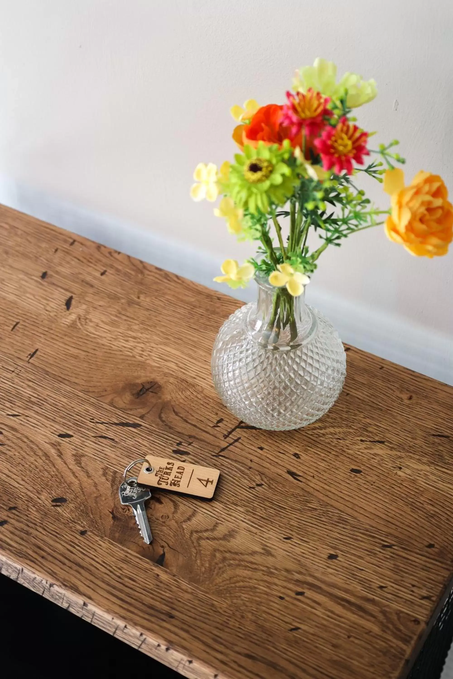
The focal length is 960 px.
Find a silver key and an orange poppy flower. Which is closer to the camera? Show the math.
Silver key: pixel (137, 504), depth ≈ 74.6 cm
Orange poppy flower: pixel (269, 130), depth ≈ 65.6 cm
Depths: 65.6 < 74.6
Closer: orange poppy flower
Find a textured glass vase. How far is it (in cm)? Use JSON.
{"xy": [278, 362], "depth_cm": 76.6}
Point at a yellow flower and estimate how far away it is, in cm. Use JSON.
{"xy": [330, 85], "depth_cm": 65.0}
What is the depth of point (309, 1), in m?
0.77
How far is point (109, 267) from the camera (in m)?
0.97
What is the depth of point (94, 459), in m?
0.79
